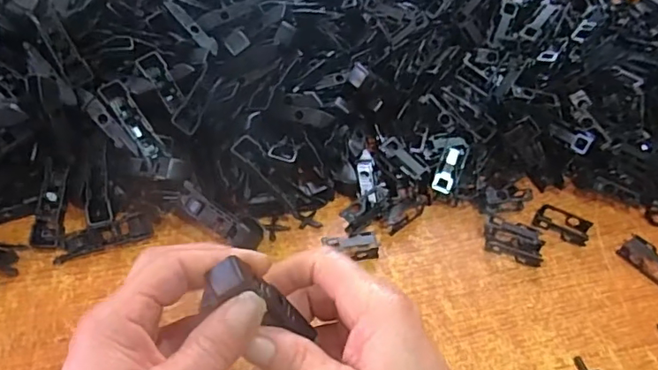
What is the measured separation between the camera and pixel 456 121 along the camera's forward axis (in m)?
0.442

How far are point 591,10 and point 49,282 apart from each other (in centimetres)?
48.0

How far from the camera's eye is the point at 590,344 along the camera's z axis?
350 millimetres

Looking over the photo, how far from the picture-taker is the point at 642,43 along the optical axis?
0.516 metres

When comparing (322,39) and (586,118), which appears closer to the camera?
(586,118)

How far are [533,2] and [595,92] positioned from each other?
3.62 inches

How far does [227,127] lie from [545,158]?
261 mm

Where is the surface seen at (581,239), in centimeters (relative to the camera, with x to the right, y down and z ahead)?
(18.9, 4.1, 40.5)

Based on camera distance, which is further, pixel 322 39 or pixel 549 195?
pixel 322 39

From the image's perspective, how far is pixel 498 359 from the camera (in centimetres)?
33.6

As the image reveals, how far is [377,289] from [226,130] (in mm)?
198

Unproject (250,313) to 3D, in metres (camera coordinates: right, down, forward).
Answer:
(-0.036, 0.059, 0.246)

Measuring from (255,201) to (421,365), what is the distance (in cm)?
19.6

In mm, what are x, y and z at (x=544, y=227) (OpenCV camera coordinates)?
(167, 33, 418)

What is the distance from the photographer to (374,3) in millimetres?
501

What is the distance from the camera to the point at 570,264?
39.6 cm

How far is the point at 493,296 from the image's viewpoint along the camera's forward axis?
0.370 meters

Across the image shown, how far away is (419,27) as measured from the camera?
0.465 m

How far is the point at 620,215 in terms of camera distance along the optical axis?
1.435 ft

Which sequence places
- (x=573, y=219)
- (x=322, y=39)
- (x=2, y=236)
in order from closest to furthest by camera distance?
(x=2, y=236) < (x=573, y=219) < (x=322, y=39)

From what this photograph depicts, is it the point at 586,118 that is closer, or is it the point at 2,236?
the point at 2,236

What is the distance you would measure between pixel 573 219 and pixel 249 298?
0.936 ft

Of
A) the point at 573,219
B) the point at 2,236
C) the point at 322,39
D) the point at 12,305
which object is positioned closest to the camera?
the point at 12,305
